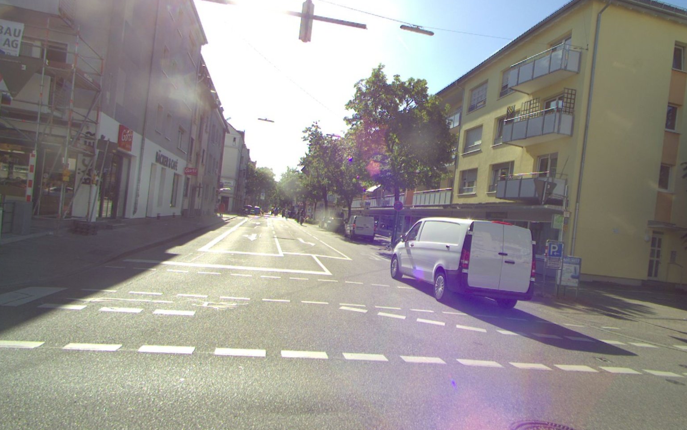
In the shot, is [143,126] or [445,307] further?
[143,126]

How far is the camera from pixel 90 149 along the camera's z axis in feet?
48.6

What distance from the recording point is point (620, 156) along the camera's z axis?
62.5 ft

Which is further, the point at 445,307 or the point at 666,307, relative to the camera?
the point at 666,307

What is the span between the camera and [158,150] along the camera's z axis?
2343cm

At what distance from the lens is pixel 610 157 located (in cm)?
1894

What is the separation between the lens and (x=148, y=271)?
34.0 ft

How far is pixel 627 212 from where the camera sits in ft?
62.9

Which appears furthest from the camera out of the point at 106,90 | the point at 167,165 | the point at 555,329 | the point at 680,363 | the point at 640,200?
the point at 167,165

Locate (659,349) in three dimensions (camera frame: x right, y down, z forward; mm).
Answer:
(5792, 2367, 7599)

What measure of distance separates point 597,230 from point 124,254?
60.4ft

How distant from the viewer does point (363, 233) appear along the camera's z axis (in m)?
33.9

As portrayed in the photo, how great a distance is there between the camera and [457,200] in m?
30.4

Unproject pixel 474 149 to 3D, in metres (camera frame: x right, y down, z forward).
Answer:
(8.81, -4.20, 28.97)

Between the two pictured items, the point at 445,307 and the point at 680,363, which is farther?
the point at 445,307

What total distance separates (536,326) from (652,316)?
18.2ft

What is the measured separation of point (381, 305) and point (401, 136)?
52.3 feet

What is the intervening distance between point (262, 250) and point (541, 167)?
15190 millimetres

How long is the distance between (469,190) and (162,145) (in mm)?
18685

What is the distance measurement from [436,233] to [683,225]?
16.5 metres

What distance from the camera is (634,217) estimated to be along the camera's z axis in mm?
19194

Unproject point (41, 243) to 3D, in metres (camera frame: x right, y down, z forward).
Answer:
(-7.67, 0.71, 11.86)

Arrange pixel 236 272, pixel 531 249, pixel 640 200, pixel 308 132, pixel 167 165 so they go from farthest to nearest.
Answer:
pixel 308 132, pixel 167 165, pixel 640 200, pixel 236 272, pixel 531 249
